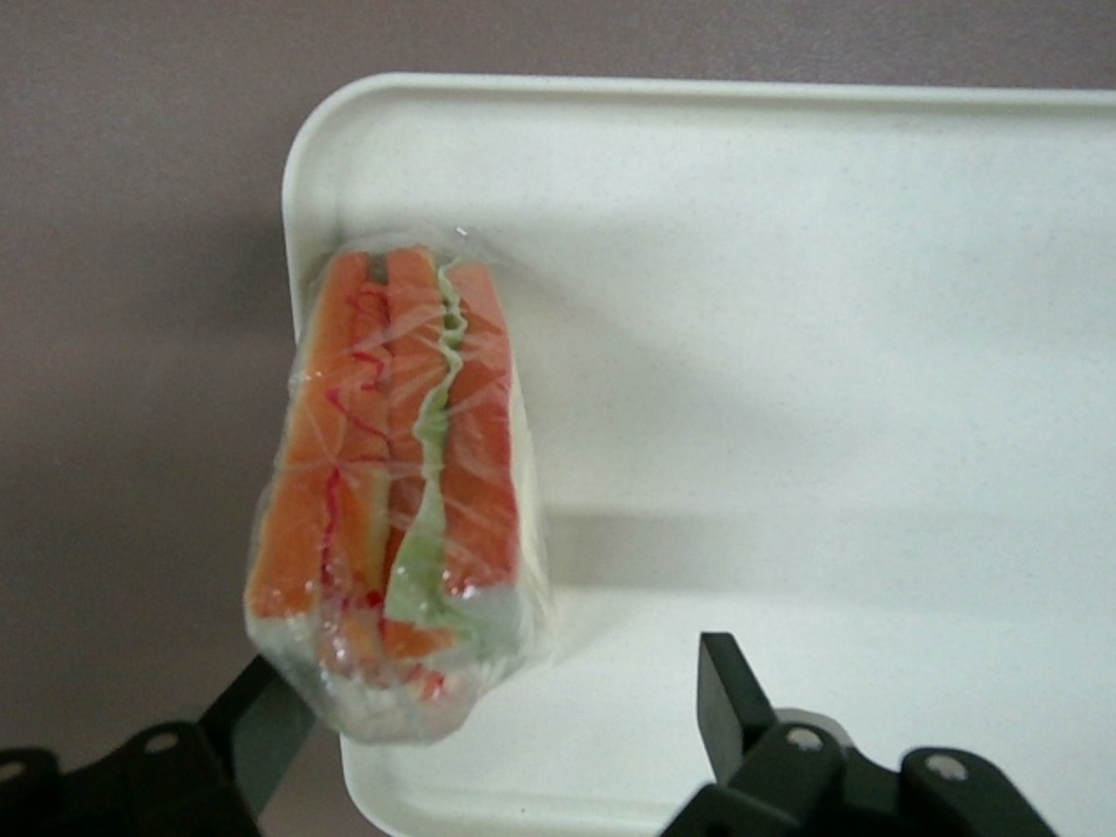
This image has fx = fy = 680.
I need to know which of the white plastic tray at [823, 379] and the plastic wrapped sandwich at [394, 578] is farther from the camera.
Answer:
the white plastic tray
